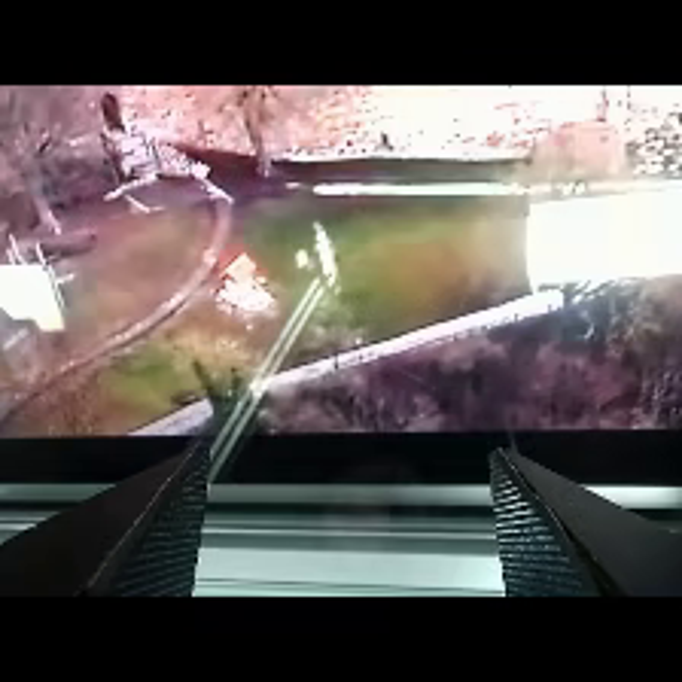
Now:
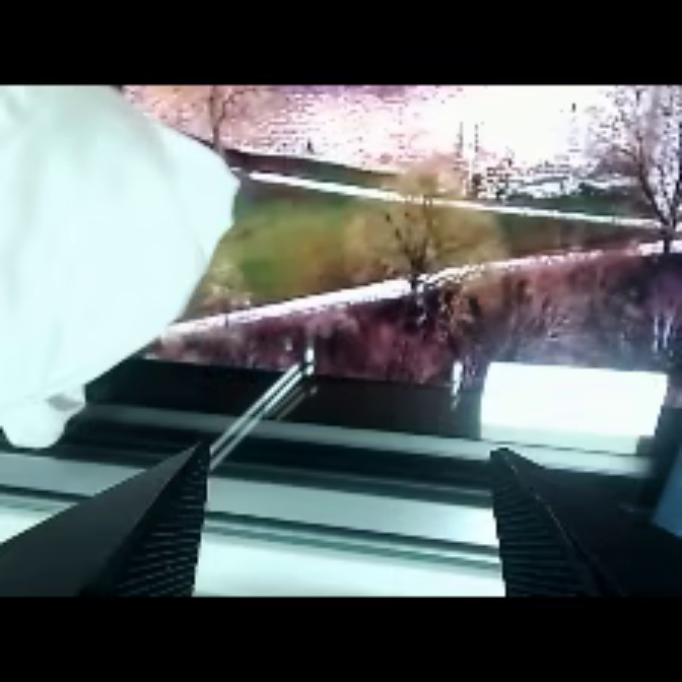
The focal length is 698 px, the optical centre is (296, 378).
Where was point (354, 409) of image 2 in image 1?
[330, 464]
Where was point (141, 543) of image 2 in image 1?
on the gripper
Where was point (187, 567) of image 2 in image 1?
on the gripper
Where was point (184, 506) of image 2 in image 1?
on the gripper
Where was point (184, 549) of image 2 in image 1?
on the gripper
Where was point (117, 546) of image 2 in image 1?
on the gripper
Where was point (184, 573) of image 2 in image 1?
on the gripper
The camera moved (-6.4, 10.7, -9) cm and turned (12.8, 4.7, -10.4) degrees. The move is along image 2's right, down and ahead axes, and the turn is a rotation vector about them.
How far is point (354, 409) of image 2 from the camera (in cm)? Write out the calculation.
In image 1: (330, 464)
Lens distortion: small
With the camera's turn undone = (330, 464) rotated by (-12.8, -4.7, 10.4) degrees = (241, 629)
Parallax in y = 629 - 409 = 220 px
Pixels from centre = 629 - 378 = 251 px
Depth = (focal length * move down - pixels from centre * move ahead) / parallax = (698 * 10.7 - 251 * (-9)) / 220 = (7468.6 - (-2259)) / 220 = 9727.6 / 220 = 44.2 cm
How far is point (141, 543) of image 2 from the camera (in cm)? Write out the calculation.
In image 1: it moves with the camera, so can't triangulate
Depth ≈ 11.8 cm
